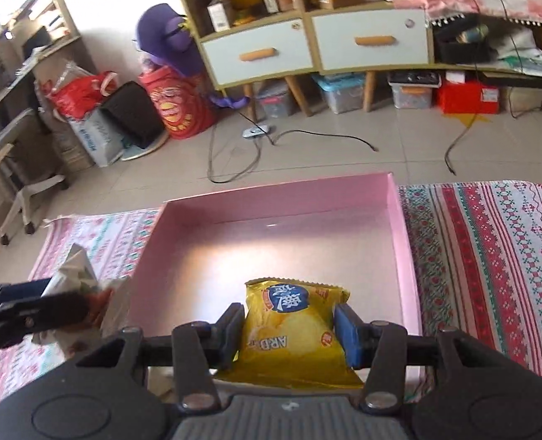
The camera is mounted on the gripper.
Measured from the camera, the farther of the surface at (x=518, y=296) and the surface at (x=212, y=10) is the surface at (x=212, y=10).
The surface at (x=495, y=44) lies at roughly 71.7 centimetres from the camera.
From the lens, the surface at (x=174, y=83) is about 115.5 centimetres away.
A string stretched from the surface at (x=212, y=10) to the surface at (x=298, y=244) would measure 98.2 centimetres.
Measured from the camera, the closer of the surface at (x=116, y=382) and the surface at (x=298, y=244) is the surface at (x=116, y=382).
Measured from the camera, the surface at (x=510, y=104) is 83.4 centimetres away.
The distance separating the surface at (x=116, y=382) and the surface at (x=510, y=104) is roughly 129.1 centimetres.
